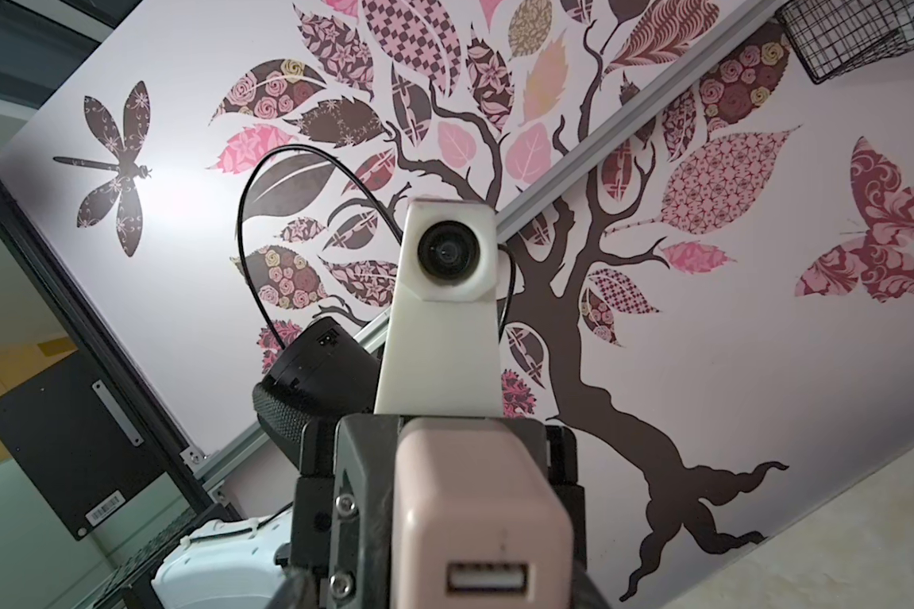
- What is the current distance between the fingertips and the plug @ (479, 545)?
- 2.5 cm
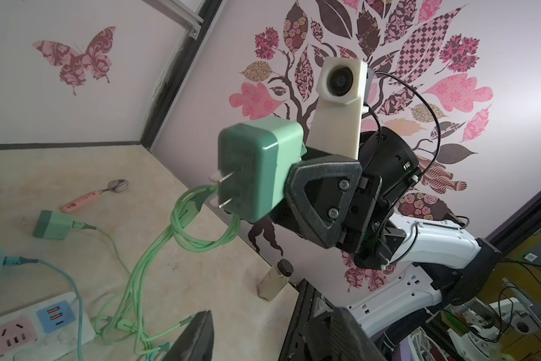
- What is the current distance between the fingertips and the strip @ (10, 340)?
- 38.2 cm
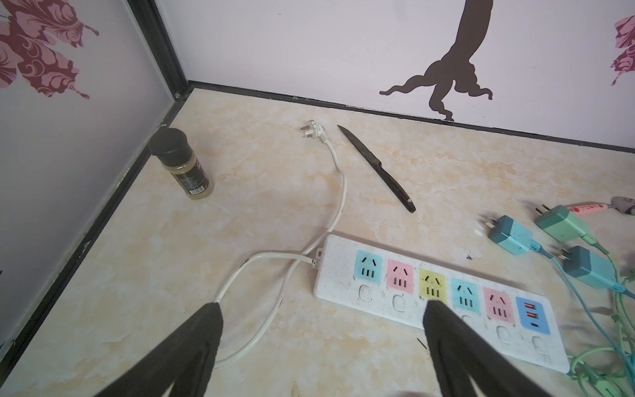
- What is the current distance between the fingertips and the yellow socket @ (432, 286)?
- 24.4 cm
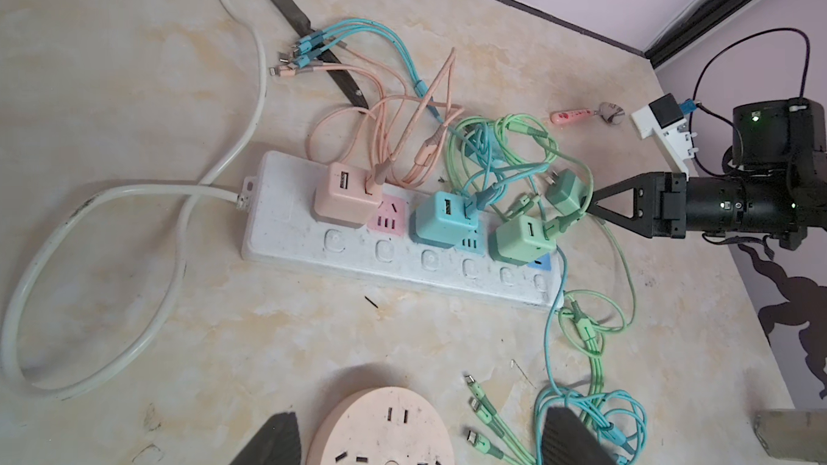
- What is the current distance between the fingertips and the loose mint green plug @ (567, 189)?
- 30.7 cm
